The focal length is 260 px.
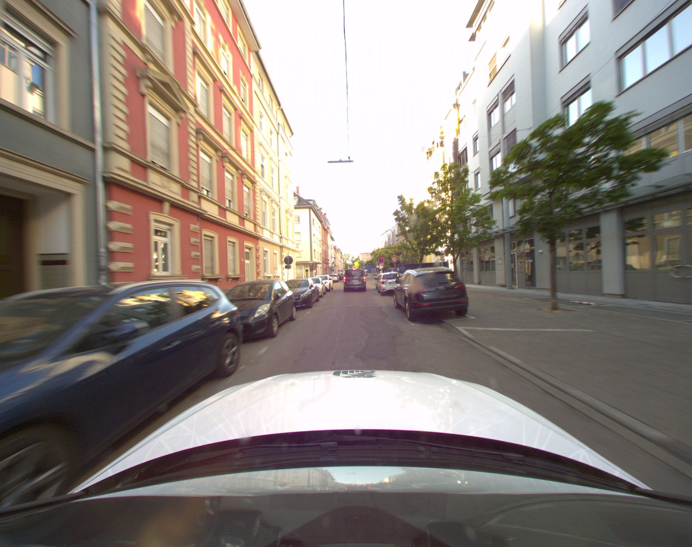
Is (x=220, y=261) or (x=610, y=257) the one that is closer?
(x=610, y=257)

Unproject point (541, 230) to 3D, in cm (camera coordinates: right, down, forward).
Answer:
(561, -121, 764)

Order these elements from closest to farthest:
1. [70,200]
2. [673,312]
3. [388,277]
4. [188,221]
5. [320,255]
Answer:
[70,200] < [673,312] < [188,221] < [388,277] < [320,255]

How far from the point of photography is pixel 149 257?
8.07 meters

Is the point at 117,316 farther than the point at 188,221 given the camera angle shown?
No

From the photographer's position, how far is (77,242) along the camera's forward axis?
6.15 meters

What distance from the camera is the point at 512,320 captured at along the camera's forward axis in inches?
279

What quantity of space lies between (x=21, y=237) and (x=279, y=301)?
5892 millimetres

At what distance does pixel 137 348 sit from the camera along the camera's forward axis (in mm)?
2501

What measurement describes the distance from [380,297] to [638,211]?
449 inches

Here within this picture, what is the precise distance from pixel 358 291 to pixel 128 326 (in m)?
18.8

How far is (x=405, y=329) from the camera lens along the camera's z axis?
23.2ft

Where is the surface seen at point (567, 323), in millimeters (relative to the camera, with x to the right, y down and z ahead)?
(5287, 1242, 6324)

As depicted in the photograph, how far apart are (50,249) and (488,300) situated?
14102mm

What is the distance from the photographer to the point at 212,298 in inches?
163

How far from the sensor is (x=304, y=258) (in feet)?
140

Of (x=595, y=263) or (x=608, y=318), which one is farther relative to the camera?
(x=595, y=263)

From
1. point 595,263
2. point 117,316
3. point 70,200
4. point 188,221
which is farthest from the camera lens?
point 595,263

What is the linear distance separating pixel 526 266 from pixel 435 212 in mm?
8699

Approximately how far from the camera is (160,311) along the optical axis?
332 cm

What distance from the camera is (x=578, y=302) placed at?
9116 mm

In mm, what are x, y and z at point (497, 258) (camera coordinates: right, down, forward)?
(10309, -903, 18228)

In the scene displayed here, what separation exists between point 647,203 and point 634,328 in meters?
6.56
